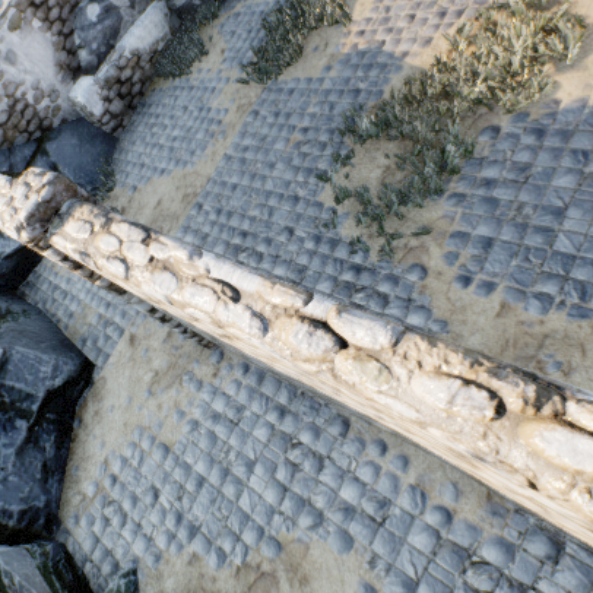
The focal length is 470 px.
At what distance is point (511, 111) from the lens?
6.07 metres

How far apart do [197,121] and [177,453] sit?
20.5 feet

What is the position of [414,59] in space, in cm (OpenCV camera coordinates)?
(169, -353, 716)

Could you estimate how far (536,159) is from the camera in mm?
5708

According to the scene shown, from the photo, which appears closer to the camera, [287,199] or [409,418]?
[409,418]

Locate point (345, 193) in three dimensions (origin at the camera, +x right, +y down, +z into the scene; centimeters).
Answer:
(62, -141, 650)

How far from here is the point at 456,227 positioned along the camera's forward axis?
5.77 meters

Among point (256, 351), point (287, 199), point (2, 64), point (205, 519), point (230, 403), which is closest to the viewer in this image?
point (256, 351)

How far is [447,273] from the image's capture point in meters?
5.57

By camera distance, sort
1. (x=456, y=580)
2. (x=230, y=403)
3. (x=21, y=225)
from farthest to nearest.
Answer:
1. (x=230, y=403)
2. (x=456, y=580)
3. (x=21, y=225)

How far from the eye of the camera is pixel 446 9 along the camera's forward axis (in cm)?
730

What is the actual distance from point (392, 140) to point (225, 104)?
3719mm

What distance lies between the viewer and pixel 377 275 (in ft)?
19.4

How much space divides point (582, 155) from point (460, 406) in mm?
4615

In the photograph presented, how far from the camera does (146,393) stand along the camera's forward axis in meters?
6.68

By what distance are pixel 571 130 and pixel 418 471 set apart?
4115mm

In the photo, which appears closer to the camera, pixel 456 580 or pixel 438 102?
pixel 456 580

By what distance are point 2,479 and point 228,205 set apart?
5259 mm

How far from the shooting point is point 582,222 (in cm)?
522

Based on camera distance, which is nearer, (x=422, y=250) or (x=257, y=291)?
(x=257, y=291)

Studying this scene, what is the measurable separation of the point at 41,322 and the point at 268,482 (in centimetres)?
536

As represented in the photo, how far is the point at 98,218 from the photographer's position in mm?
3743

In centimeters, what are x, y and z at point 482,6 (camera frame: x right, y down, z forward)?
(259, -415, 702)
